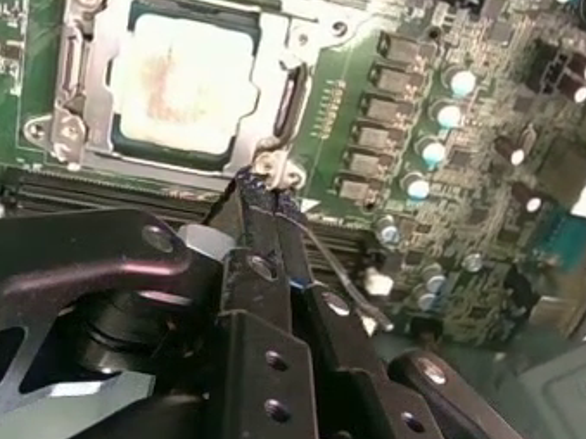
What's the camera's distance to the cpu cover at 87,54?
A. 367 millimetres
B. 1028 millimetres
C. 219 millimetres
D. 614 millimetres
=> C
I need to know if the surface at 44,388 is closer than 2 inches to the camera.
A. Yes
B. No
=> B
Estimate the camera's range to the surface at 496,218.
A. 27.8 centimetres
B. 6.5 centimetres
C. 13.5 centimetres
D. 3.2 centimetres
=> A
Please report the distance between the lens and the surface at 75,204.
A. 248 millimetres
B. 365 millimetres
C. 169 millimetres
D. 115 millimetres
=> A
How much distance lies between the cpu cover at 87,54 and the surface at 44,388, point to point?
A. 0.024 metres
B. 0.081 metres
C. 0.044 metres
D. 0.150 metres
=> D
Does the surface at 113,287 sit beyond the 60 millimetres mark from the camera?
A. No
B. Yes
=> B
